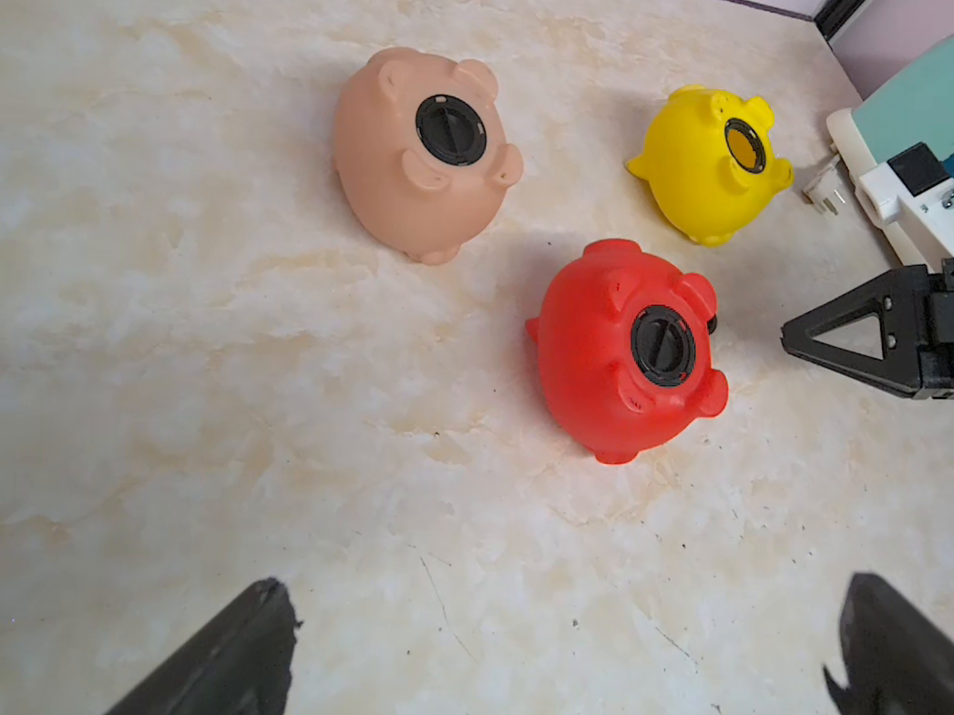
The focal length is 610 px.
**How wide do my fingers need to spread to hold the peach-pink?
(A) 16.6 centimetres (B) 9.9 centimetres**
(B)

